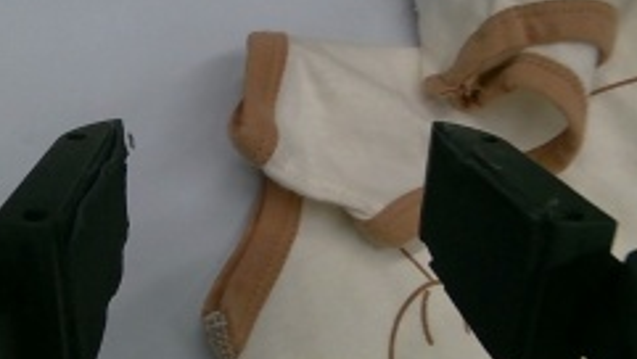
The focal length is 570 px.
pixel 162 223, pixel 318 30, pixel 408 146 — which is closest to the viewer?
pixel 162 223

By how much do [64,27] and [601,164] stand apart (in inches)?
7.25

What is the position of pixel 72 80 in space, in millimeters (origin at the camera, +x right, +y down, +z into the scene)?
(-78, -32, 173)

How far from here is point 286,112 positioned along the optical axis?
16.9 centimetres

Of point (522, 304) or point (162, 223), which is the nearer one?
point (522, 304)

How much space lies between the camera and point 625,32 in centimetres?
19.4

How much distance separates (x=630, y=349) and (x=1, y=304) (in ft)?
0.244

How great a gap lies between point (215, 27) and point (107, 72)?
0.137 ft

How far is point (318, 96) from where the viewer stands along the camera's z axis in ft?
0.580

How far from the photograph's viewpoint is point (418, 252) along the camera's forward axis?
0.181 m

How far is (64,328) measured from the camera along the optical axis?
7.0cm

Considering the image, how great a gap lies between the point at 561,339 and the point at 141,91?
13.9 centimetres

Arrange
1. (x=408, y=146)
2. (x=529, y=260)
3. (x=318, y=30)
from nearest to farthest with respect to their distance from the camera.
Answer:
(x=529, y=260) → (x=408, y=146) → (x=318, y=30)

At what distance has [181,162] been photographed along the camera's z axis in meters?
0.172

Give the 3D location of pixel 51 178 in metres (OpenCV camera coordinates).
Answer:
(-0.038, 0.000, 0.077)

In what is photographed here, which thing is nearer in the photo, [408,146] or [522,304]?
[522,304]

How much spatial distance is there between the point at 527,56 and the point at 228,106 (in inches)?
3.56

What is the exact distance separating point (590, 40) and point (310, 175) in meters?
0.090

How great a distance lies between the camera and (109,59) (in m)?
0.180

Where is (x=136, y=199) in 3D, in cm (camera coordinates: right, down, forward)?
(-5.4, 0.6, 16.3)

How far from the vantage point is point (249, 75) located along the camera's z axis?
0.160 meters

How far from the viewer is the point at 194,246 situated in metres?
0.162
